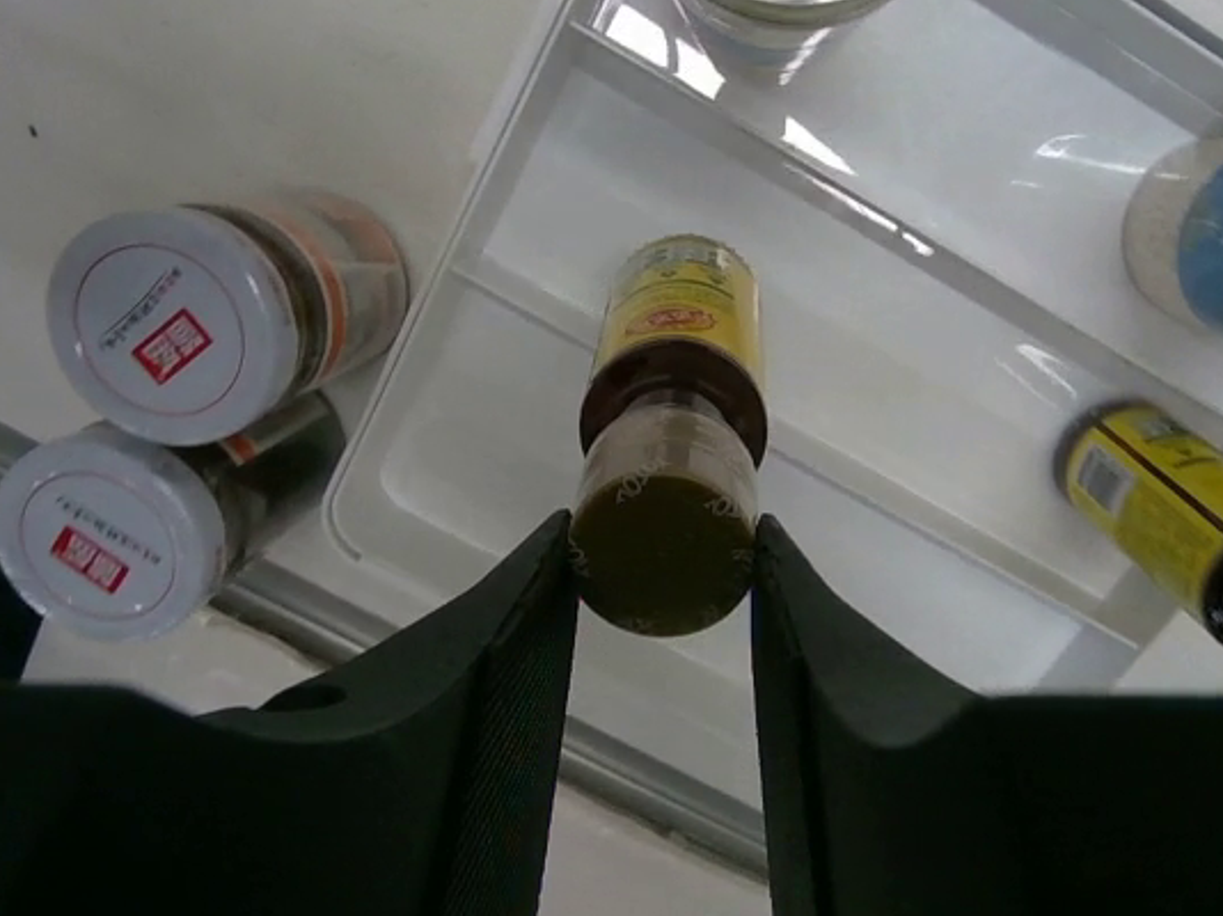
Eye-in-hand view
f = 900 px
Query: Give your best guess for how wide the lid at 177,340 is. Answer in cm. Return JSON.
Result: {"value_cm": 6.2}
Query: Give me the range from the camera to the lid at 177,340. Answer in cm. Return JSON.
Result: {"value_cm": 22.7}
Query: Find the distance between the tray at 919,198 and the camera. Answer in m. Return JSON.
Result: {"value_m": 0.293}
